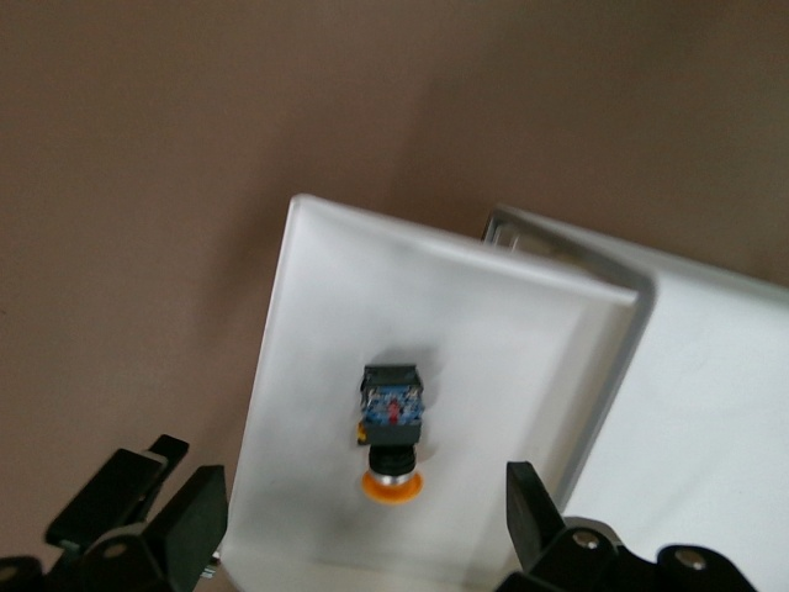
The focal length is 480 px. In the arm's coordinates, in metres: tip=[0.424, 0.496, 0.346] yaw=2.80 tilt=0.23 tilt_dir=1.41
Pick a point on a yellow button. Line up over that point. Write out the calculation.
Yellow button: pixel (391, 432)
Going straight down, the gripper lands at: (367, 325)
Gap right in the picture ≈ 0.012 m
Gap up in the picture ≈ -0.060 m
Picture right, in the arm's axes = (cos(yaw), sin(yaw)) = (cos(2.80), sin(2.80)) = (-0.942, 0.335)
Picture up, in the arm's axes = (-sin(yaw), cos(yaw)) = (-0.335, -0.942)
Move = gap right × picture right + gap up × picture up = 0.012 × (-0.942, 0.335) + (-0.060) × (-0.335, -0.942) = (0.009, 0.061) m
Target = tip + move = (0.424, 0.496) + (0.009, 0.061) = (0.433, 0.557) m
Length of the move = √(0.009² + 0.061²) = 0.062 m
Lined up already (within 0.02 m)? 0.062 ≥ 0.02, so no
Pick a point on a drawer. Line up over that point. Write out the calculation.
Drawer: pixel (493, 321)
Going straight down, the gripper lands at: (367, 325)
Gap right in the picture ≈ 0.077 m
Gap up in the picture ≈ 0.000 m
Picture right, in the arm's axes = (cos(yaw), sin(yaw)) = (cos(2.80), sin(2.80)) = (-0.942, 0.335)
Picture up, in the arm's axes = (-sin(yaw), cos(yaw)) = (-0.335, -0.942)
Move = gap right × picture right + gap up × picture up = 0.077 × (-0.942, 0.335) + 0.000 × (-0.335, -0.942) = (-0.073, 0.026) m
Target = tip + move = (0.424, 0.496) + (-0.073, 0.026) = (0.351, 0.522) m
Length of the move = √((-0.073)² + 0.026²) = 0.077 m
Lined up already (within 0.02 m)? 0.077 ≥ 0.02, so no
